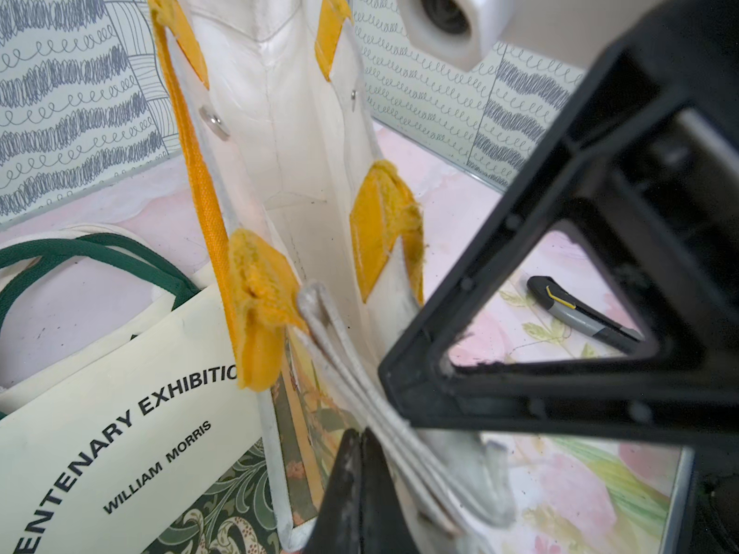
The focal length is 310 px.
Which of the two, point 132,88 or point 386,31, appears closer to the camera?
point 132,88

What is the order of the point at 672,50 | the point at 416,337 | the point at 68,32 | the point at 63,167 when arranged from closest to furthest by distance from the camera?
the point at 672,50, the point at 416,337, the point at 68,32, the point at 63,167

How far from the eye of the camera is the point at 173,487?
0.785 ft

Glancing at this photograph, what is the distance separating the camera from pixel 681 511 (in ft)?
0.917

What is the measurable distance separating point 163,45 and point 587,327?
43.9cm

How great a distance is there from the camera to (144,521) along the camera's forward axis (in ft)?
0.742

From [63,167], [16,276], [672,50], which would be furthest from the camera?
[63,167]

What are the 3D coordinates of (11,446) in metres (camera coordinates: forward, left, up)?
(0.234, 0.271, -0.120)

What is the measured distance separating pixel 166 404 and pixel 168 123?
0.423 m

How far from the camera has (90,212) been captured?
1.335 ft

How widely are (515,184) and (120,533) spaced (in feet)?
1.045

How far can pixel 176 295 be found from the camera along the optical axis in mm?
316

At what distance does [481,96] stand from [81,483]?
2.151 feet

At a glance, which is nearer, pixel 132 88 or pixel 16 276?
pixel 16 276

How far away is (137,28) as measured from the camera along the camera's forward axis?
398mm

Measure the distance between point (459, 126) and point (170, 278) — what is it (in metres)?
0.525

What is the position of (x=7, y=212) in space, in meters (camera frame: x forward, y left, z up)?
(0.401, 0.480, 0.081)

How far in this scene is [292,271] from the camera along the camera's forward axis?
117mm

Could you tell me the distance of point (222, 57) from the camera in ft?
0.587

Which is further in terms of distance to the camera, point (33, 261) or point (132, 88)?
point (132, 88)

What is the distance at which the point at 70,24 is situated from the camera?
1.148 feet

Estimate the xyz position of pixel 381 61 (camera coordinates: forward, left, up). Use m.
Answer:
(0.617, -0.023, 0.401)

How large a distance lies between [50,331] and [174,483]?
0.216 meters
